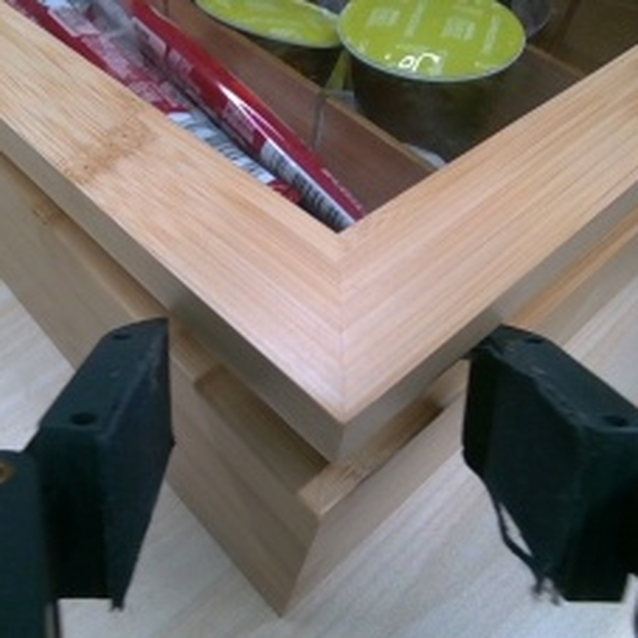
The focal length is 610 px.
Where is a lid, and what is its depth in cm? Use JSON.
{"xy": [445, 40], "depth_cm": 16.9}
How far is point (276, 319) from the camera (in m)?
0.081
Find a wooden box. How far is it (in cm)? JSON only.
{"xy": [330, 321], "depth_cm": 8.0}
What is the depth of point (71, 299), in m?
0.142
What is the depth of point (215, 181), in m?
0.096
